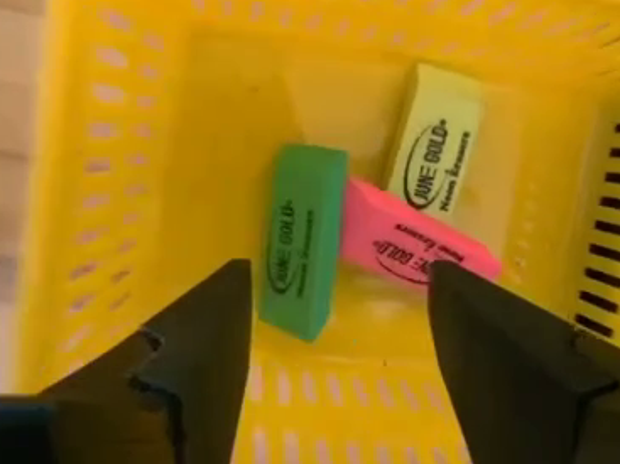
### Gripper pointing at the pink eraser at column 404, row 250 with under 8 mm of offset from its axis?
no

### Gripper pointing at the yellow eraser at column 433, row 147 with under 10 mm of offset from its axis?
no

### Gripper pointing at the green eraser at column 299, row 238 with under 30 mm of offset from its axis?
yes

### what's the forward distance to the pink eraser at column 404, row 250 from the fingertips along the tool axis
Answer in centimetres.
3.1

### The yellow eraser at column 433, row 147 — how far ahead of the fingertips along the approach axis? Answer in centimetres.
4.9

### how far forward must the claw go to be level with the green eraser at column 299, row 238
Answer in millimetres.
30

